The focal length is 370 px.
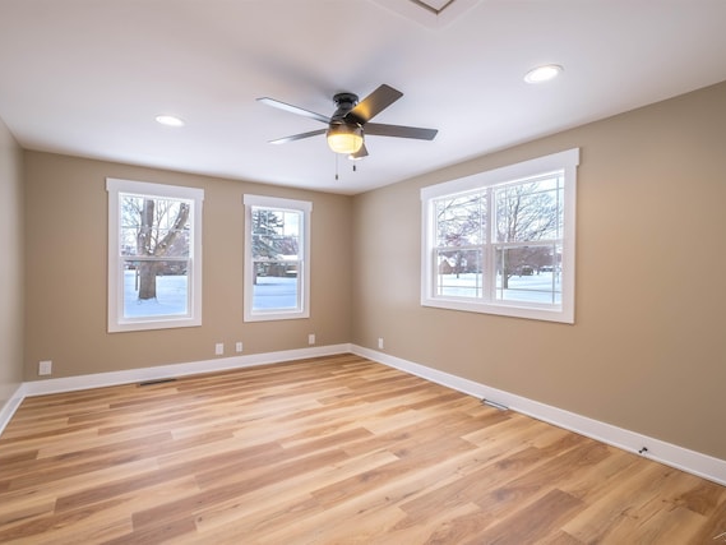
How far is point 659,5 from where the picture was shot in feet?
5.60

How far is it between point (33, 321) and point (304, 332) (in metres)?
3.07

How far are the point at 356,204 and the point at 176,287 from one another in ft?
9.32

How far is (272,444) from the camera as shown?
9.04 ft

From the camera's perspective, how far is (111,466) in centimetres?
241

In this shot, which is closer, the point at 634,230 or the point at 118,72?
the point at 118,72

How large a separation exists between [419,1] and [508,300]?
2773 mm

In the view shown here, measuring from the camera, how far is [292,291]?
541 centimetres

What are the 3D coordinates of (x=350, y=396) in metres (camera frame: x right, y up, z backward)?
(-0.14, -1.29, -3.83)

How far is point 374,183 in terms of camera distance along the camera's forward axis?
199 inches

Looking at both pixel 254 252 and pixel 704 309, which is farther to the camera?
pixel 254 252

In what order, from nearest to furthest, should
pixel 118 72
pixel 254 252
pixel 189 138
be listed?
pixel 118 72, pixel 189 138, pixel 254 252

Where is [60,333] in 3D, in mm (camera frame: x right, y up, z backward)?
(-3204, -649, -3805)

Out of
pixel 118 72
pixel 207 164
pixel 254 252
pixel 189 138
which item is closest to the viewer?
pixel 118 72

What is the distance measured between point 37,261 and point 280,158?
107 inches

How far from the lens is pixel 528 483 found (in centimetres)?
232

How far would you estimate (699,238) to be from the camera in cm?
247

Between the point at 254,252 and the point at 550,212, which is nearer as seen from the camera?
the point at 550,212

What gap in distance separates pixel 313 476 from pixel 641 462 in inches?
89.3

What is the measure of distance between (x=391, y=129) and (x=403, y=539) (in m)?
2.33

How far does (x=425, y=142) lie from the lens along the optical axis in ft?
11.2

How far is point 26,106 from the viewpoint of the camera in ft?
8.82

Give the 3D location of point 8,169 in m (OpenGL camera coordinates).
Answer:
(-3.06, 0.89, -3.09)
